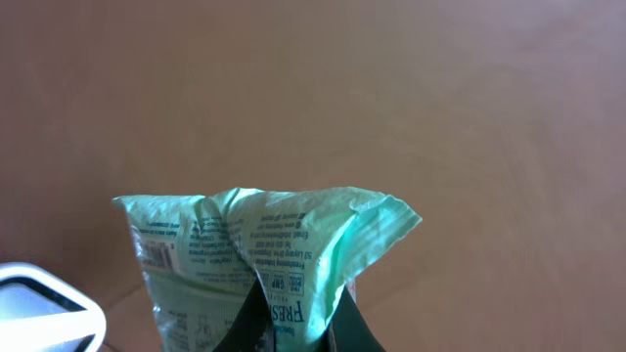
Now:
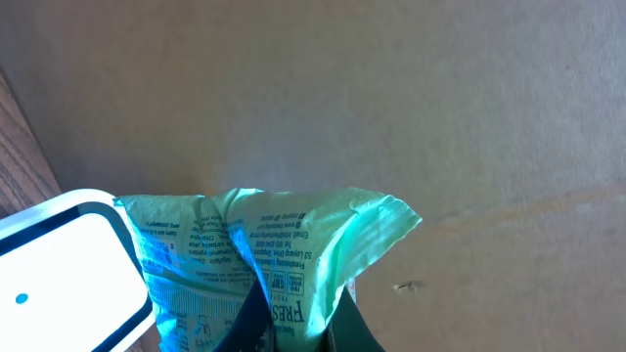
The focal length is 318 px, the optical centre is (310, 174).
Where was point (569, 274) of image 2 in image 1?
[410, 195]
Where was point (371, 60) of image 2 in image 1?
[201, 81]
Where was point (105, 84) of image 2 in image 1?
out of view
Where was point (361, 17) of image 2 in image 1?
[178, 49]
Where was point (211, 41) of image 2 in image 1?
[66, 102]
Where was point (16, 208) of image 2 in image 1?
out of view
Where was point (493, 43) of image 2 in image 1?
[287, 42]
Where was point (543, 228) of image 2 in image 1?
[379, 169]
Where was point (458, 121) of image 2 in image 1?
[286, 110]
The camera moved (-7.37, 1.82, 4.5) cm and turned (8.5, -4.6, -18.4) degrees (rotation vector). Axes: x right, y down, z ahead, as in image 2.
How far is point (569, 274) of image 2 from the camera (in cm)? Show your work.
Match in image 1: (410, 195)
Lens distortion: small
With the camera's turn undone = (410, 195) rotated by (-8.5, 4.6, 18.4) degrees = (421, 281)
Disparity in x = 421 - 569 = -148 px
Pixels from centre = 421 - 310 = 111 px
Depth = (focal length * move right - pixels from centre * move ahead) / disparity = (318 * (-7.37) - 111 * 4.5) / (-148) = (-2343.66 - 499.5) / (-148) = -2843.16 / (-148) = 19.2 cm
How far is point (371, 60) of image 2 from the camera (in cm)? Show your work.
Match in image 1: (201, 81)
Lens distortion: small
With the camera's turn undone = (201, 81) rotated by (-8.5, 4.6, 18.4) degrees = (257, 107)
Disparity in x = 257 - 371 = -114 px
Pixels from centre = 257 - 310 = -53 px
Depth = (focal length * move right - pixels from centre * move ahead) / disparity = (318 * (-7.37) - (-53) * 4.5) / (-114) = (-2343.66 - (-238.5)) / (-114) = -2105.16 / (-114) = 18.5 cm
